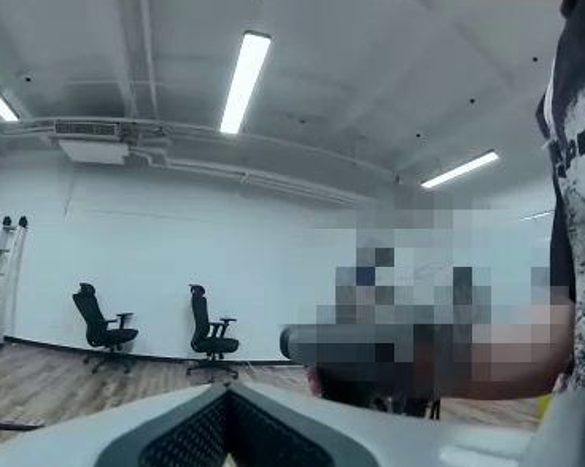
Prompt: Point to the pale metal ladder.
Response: 2,277

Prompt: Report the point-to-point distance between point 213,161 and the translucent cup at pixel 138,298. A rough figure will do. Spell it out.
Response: translucent cup not visible

